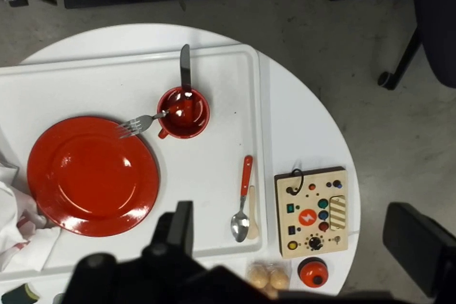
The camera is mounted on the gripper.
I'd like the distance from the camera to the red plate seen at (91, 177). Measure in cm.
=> 71.6
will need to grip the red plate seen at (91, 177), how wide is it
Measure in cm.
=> 25.8
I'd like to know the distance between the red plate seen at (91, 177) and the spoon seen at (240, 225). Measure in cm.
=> 32.5
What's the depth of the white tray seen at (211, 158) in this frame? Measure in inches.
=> 28.4
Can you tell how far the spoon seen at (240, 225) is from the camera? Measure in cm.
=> 75.8
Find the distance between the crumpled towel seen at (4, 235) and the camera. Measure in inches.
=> 26.1
